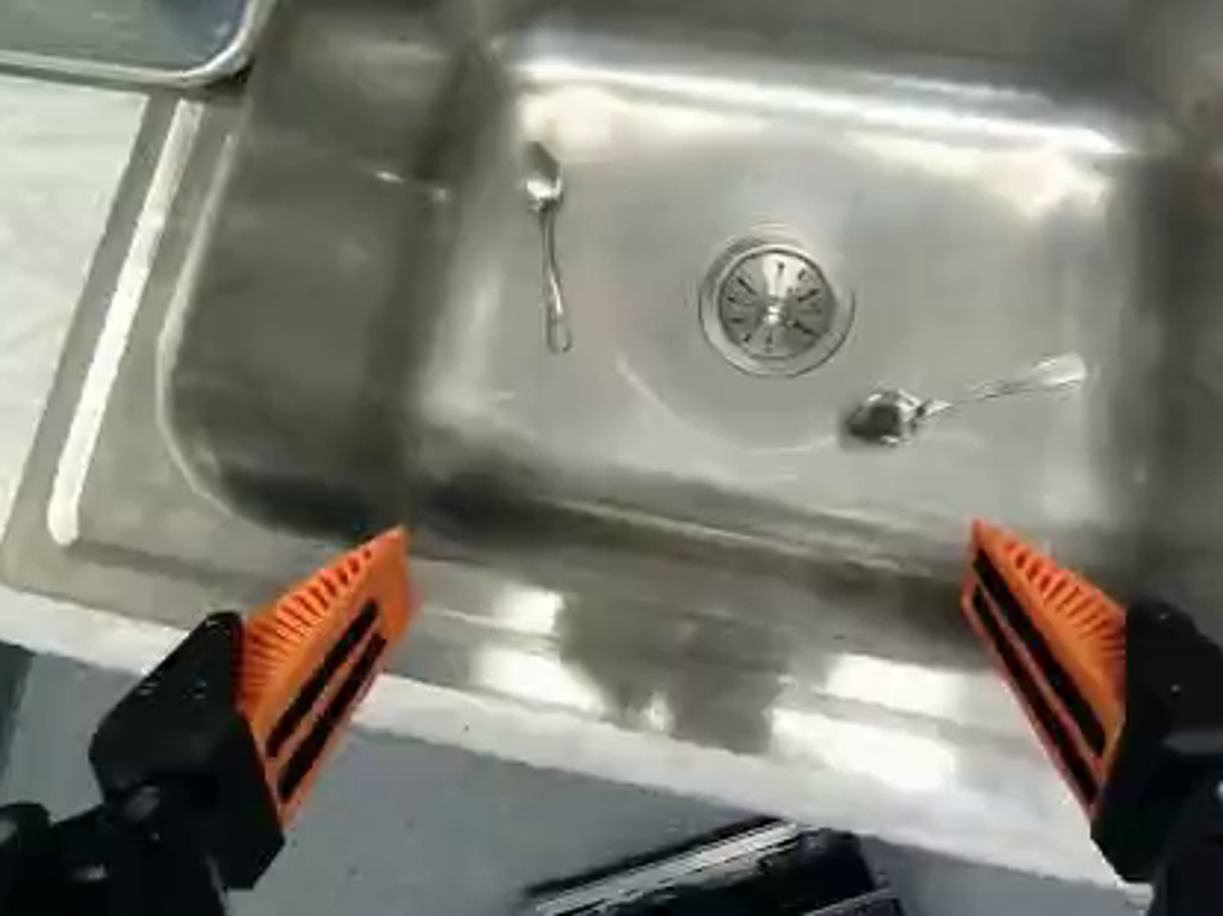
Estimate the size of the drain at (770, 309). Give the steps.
Physical size ≈ 10.8 cm
Edge pixels: (719, 258), (821, 360)
Size in the image = √((821 − 719)² + (360 − 258)²) = 144 px
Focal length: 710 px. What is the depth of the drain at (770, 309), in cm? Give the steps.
Depth = focal length × physical size / size in the image = 710 × 10.8 / 144 = 53.3 cm
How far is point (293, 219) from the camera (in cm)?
38.4
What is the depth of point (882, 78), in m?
0.517
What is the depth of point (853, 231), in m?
0.527
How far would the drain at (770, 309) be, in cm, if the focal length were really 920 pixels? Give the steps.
Depth = focal length × physical size / size in the image = 920 × 10.8 / 144 = 69.0 cm
